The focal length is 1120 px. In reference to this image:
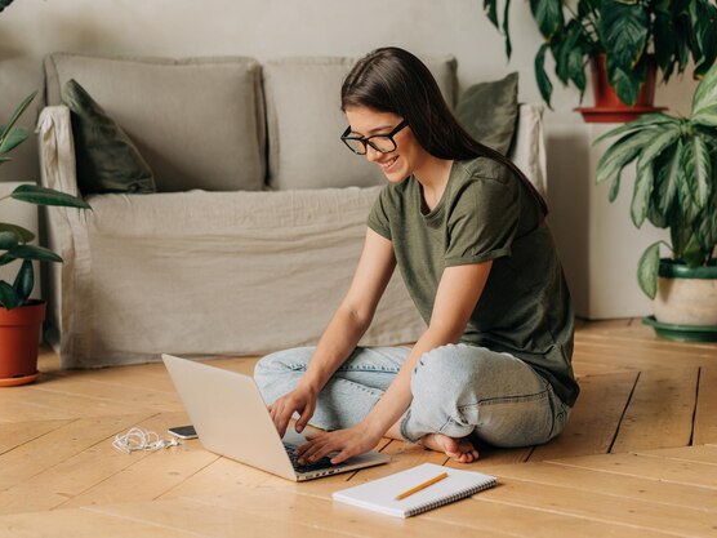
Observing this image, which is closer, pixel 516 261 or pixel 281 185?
pixel 516 261

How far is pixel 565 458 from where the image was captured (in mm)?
2209

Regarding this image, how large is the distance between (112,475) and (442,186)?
84 centimetres

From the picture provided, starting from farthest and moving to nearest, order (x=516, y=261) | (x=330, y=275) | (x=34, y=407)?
1. (x=330, y=275)
2. (x=34, y=407)
3. (x=516, y=261)

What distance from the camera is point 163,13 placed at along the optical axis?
3.97 metres

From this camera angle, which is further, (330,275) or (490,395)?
(330,275)

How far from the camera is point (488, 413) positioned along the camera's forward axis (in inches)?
82.7

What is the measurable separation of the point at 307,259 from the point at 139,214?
0.51 m

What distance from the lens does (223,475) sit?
209 centimetres

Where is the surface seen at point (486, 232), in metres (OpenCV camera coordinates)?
(0.24, -0.07, 2.09)

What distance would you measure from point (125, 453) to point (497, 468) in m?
0.74

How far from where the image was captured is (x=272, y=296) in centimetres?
331

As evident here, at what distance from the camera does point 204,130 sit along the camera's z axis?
372 centimetres

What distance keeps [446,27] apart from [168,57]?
1075 millimetres

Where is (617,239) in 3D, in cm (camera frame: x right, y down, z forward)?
(89, -10, 386)

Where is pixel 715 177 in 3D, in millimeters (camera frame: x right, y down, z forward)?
(1071, -275, 3374)

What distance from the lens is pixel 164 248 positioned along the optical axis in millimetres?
3214

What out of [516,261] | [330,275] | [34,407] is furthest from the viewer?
[330,275]

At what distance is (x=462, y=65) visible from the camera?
171 inches

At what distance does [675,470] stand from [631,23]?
1.91 m

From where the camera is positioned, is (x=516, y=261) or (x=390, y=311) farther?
(x=390, y=311)

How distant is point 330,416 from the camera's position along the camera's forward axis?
2.37m

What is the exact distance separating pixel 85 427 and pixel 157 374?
1.96 feet
